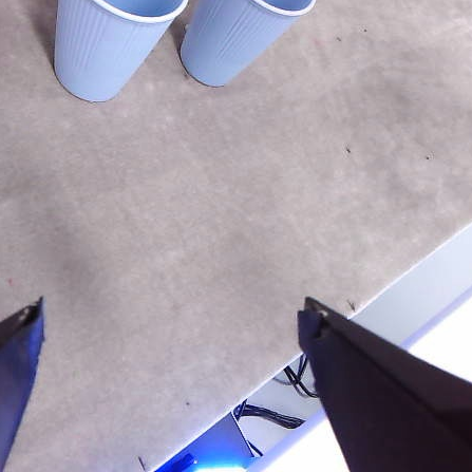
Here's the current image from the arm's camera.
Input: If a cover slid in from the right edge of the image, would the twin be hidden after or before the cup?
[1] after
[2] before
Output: [1]
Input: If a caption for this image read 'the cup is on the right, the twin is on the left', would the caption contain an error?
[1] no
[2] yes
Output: [1]
